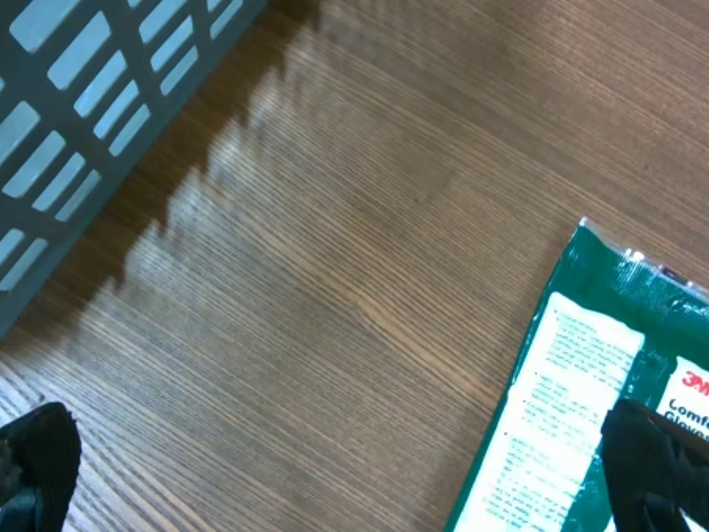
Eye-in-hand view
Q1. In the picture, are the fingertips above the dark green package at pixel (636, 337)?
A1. No.

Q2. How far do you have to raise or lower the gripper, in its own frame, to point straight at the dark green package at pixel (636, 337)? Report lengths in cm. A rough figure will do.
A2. Down: 9 cm.

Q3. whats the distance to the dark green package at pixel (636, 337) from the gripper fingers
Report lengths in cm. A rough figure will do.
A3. Approximately 23 cm.

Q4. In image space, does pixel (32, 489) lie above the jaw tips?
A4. No.

